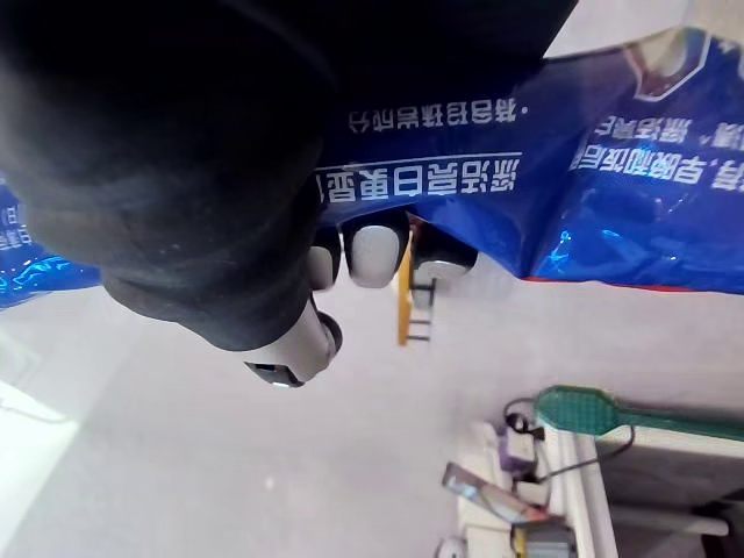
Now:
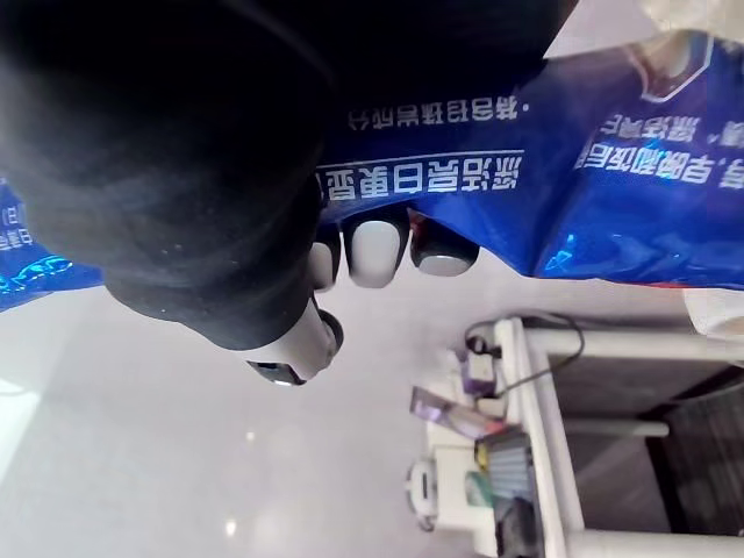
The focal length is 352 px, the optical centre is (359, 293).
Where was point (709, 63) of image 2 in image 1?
moved
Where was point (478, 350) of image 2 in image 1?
[518, 428]
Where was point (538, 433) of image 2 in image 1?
[583, 525]
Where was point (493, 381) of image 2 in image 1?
[534, 462]
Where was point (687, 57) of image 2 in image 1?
moved
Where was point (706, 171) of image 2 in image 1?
moved
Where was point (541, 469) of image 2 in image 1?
out of view
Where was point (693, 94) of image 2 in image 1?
moved
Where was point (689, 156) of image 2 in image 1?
moved
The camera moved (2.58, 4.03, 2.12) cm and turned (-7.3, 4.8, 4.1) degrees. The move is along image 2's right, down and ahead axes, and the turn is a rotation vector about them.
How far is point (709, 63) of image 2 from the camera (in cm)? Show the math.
In image 1: it moved, so can't triangulate
Depth by eye ≈ 7.5 cm
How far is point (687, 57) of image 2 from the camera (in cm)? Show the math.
In image 1: it moved, so can't triangulate
Depth by eye ≈ 7.6 cm
